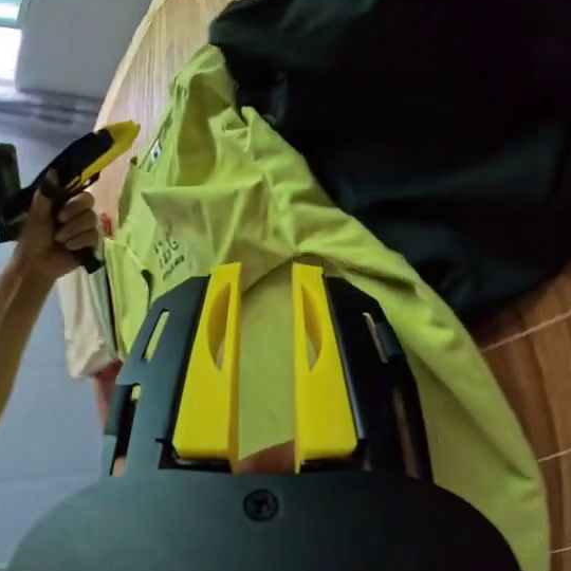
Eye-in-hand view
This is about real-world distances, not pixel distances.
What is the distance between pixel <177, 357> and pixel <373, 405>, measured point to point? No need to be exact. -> 0.05 m or so.
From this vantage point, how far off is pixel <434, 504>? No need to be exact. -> The depth is 0.04 m.
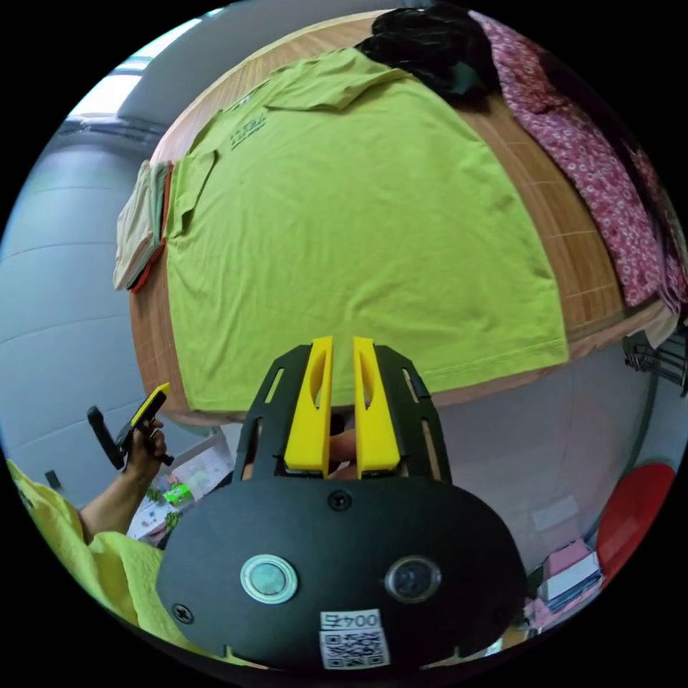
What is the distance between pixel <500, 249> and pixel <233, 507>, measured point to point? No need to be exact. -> 0.23 m or so.
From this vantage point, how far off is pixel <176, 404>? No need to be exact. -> The depth is 0.41 m.
